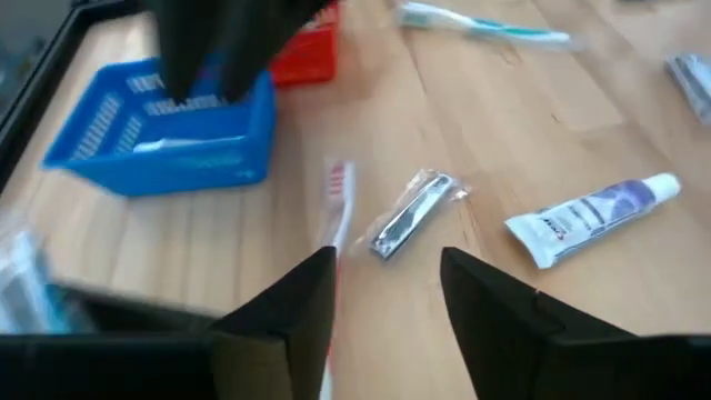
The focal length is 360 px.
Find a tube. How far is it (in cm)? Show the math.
Location: (589, 217)
Endpoints: (523, 245), (675, 195)
Span in pixels = √((675 - 523)² + (245 - 195)²) = 160 px
Physical span ≈ 9.5 cm
Distance = focal length × physical span / span in pixels = 360 × 9.5 / 160 = 21.4 cm
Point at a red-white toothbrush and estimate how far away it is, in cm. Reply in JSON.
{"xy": [336, 200], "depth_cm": 26.1}
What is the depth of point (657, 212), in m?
0.220
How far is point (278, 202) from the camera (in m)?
0.267
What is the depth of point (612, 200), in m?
0.207
